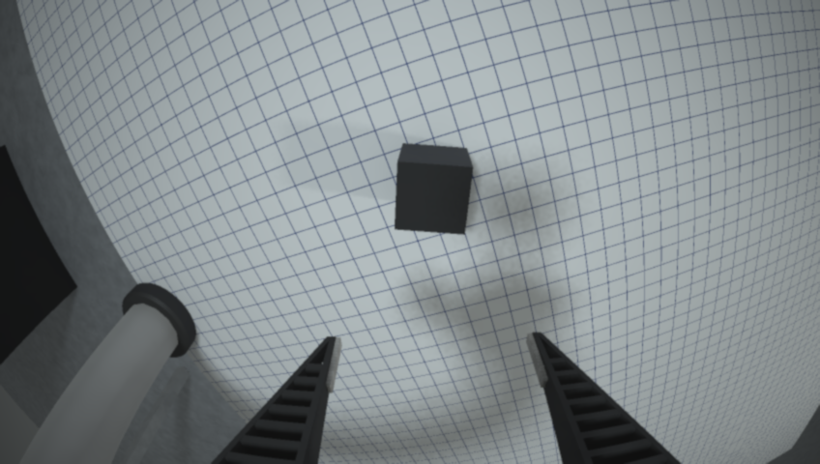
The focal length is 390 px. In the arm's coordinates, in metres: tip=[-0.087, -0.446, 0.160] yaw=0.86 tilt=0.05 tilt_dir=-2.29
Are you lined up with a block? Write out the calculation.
Block: pixel (432, 188)
Spot straight below the gripper: (434, 204)
Error right in the image ≈ -0.001 m
Error up in the image ≈ 0.011 m
Image right, in the arm's axes = (cos(yaw), sin(yaw)) = (cos(0.86), sin(0.86)) = (0.652, 0.758)
Image up, in the arm's axes = (-sin(yaw), cos(yaw)) = (-0.758, 0.652)
Move = error right × image right + error up × image up = -0.001 × (0.652, 0.758) + 0.011 × (-0.758, 0.652) = (-0.009, 0.006) m
New position = tip + move = (-0.087, -0.446) + (-0.009, 0.006) = (-0.096, -0.440) m
Length of the move = √((-0.009)² + 0.006²) = 0.011 m
Lined up (within 0.02 m)? 0.011 < 0.02, so yes
